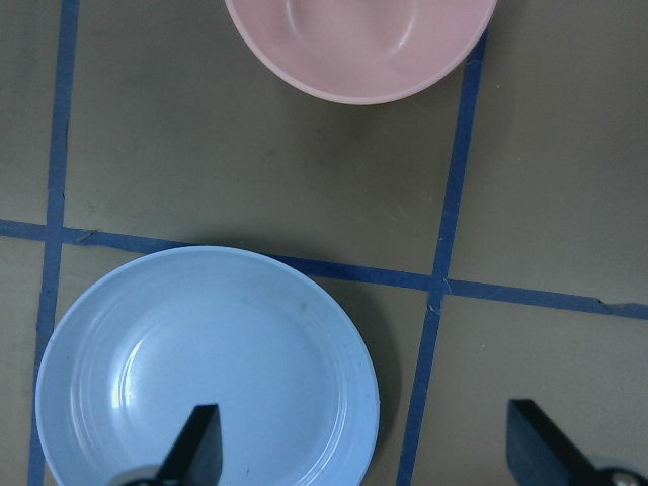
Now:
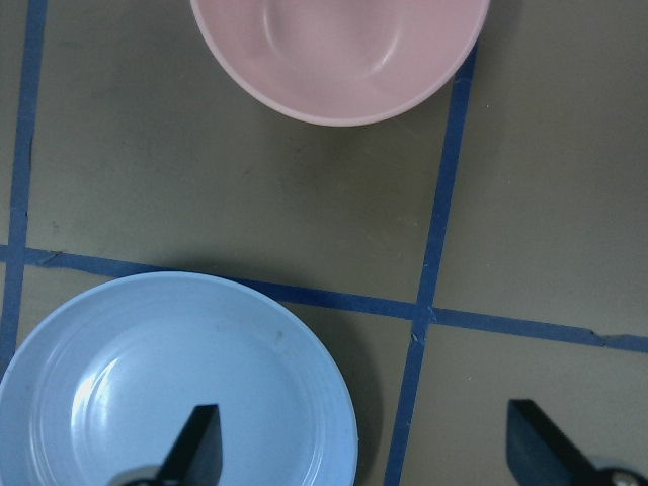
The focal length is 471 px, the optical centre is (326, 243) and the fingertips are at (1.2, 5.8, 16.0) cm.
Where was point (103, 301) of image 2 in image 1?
[136, 276]
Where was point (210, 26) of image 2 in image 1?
[238, 11]
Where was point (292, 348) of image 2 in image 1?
[315, 318]
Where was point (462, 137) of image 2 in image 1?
[473, 117]
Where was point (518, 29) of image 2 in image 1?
[526, 14]
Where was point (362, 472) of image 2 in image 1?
[383, 434]
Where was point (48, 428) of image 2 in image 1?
[86, 397]
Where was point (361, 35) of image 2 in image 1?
[378, 21]
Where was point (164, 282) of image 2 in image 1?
[193, 258]
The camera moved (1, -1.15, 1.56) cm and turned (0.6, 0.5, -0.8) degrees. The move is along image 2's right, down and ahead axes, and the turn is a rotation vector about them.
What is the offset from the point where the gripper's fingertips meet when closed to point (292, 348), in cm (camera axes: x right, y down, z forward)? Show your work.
In image 1: (315, 318)
Lens distortion: small
Without the rotation = (315, 318) rotated by (-0.6, -0.5, 0.8) degrees = (310, 323)
Disparity in y = 323 − 348 = -25 px
Pixels from centre = 323 − 243 = 80 px
Depth = (focal length × move down − pixels from centre × move ahead) / disparity = (471 × (-1.15) − 80 × 1.56) / (-25) = (-541.65 − 124.8) / (-25) = -666.45 / (-25) = 26.7 cm
Right of the camera = (x − centre x) × depth / focal length = (292 − 326) × 26.7 / 471 = -1.9 cm
Down from the camera = (y − centre y) × depth / focal length = (348 − 243) × 26.7 / 471 = 6.0 cm
From the fingertips = (right, down, depth) − fingertips = (-1.9, 6.0, 26.7) − (1.2, 5.8, 16.0) = (-3.1, 0.2, 10.7) cm
Between the fingers? no
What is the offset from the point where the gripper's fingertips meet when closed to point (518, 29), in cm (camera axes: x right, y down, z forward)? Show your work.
In image 1: (526, 14)
Lens distortion: small
Without the rotation = (526, 14) rotated by (-0.6, -0.5, 0.8) degrees = (523, 24)
Disparity in x = 523 − 518 = 5 px, too small to triangulate
Estimated depth ≈ 26.3 cm
Right of the camera = (x − centre x) × depth / focal length = (518 − 326) × 26.3 / 471 = 10.7 cm
Down from the camera = (y − centre y) × depth / focal length = (29 − 243) × 26.3 / 471 = -11.9 cm
From the fingertips = (right, down, depth) − fingertips = (10.7, -11.9, 26.3) − (1.2, 5.8, 16.0) = (9.5, -17.7, 10.3) cm
Between the fingers? no
